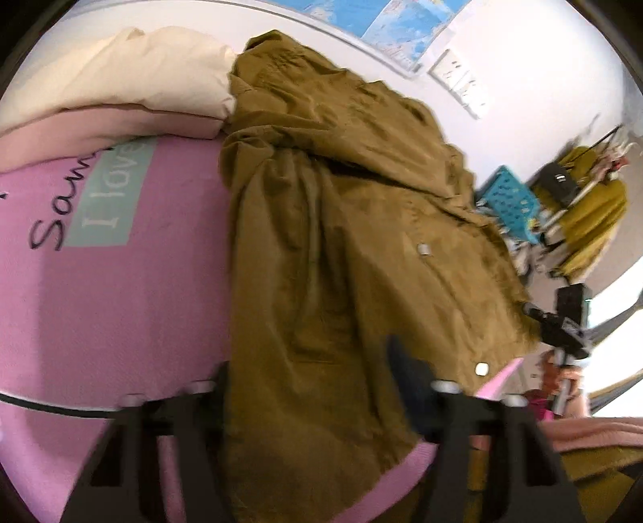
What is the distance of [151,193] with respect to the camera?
0.441ft

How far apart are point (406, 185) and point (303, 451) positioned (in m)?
0.261

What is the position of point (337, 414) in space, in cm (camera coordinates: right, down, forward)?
(0.7, 6.1, 9.9)

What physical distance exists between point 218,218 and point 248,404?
12.0cm

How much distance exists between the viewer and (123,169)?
5.05 inches

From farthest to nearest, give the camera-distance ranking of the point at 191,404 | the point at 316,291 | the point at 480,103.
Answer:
the point at 480,103 → the point at 316,291 → the point at 191,404

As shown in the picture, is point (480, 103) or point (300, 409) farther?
point (480, 103)

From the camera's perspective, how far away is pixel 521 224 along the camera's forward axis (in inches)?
28.32

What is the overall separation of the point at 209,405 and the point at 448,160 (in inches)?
18.38

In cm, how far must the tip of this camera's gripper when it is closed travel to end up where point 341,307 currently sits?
2.2

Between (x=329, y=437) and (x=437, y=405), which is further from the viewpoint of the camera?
(x=329, y=437)

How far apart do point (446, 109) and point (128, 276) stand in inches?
26.75

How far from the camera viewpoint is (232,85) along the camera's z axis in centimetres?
18.2

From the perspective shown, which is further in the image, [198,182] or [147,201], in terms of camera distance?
[198,182]

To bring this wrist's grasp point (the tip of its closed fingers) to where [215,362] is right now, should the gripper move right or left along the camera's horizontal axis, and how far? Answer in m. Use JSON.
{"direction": "left", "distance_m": 0.053}

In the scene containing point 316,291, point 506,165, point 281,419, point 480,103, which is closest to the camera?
point 281,419

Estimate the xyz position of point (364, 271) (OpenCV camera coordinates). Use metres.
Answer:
(0.022, -0.003, 0.130)

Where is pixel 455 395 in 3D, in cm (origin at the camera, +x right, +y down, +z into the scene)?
(4.3, 3.8, 6.6)

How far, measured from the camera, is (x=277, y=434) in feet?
0.266

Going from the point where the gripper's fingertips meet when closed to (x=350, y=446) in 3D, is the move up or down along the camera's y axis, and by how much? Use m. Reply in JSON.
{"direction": "down", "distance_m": 0.040}

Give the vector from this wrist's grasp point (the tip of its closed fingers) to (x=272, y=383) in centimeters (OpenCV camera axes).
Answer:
(-2.0, 0.8, -3.8)

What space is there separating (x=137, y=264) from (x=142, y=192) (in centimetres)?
5.8

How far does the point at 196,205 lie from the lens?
14.9 centimetres

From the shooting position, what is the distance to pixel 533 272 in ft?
3.693

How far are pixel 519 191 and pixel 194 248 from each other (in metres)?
1.044

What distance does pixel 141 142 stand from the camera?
146mm

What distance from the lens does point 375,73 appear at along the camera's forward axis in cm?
35.8
